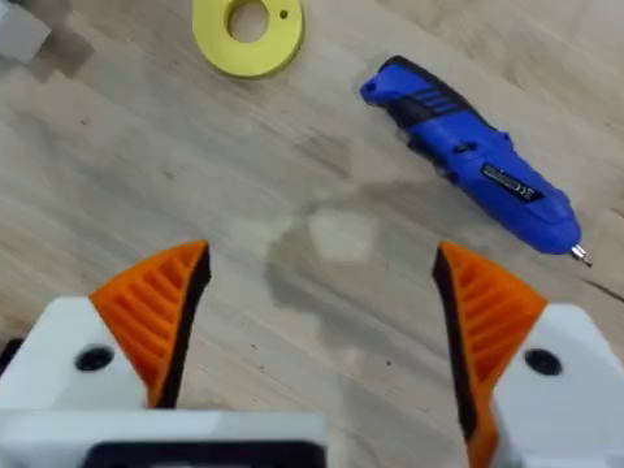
Give the true size of the chunky blue powered screwdriver at (477, 159) along its longest axis. (Unit: mm) Reply in plain English.
Answer: Judging from the image, the chunky blue powered screwdriver at (477, 159) is about 198mm long.
Give your best guess for how wide the chunky blue powered screwdriver at (477, 159) is. (Unit: mm) Reply in plain English.
Answer: The chunky blue powered screwdriver at (477, 159) has a width of 53mm.
distance from camera to the chunky blue powered screwdriver at (477, 159)? (Unit: mm) Reply in plain English.
Answer: Seen from the camera, the chunky blue powered screwdriver at (477, 159) lies at a depth of 359mm.
